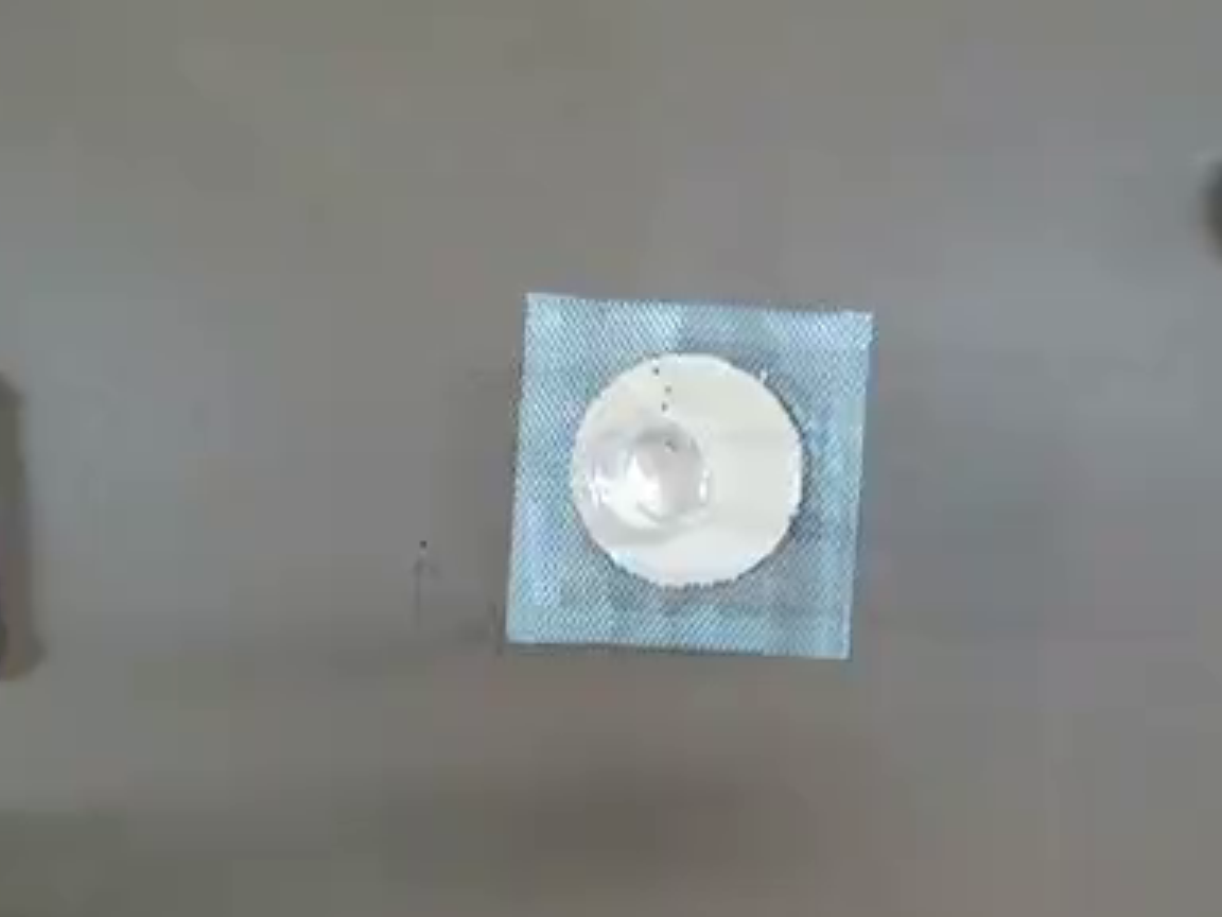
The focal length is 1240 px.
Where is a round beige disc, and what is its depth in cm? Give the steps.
Position in the image: (685, 463)
Edge pixels: (687, 355), (687, 584)
Span in the image = 584 - 355 = 229 px
Actual span ≈ 8.2 cm
Depth = focal length * actual span / span in the image = 1240 * 8.2 / 229 = 44.4 cm
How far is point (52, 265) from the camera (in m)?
0.572
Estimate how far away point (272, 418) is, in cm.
57.6
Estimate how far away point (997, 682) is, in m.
0.576
